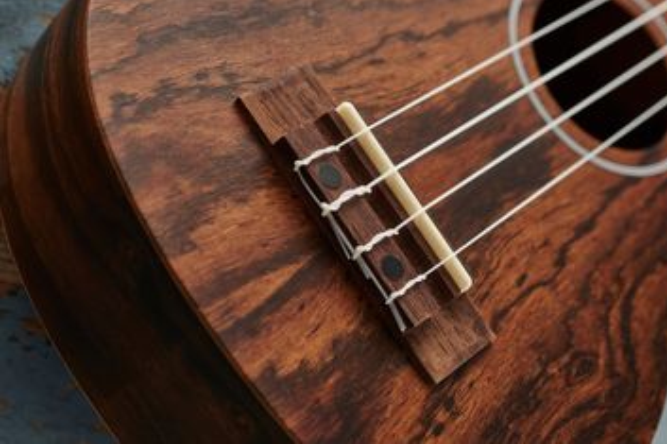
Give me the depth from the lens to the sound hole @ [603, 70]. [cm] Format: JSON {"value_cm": 42.9}
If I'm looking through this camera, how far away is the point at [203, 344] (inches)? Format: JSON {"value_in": 11.7}
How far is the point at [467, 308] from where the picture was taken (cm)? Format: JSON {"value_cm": 33.1}
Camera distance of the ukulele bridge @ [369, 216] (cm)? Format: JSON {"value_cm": 31.8}
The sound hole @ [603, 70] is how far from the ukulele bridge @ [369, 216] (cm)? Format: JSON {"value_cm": 13.6}
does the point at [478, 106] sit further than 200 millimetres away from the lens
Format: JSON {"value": true}
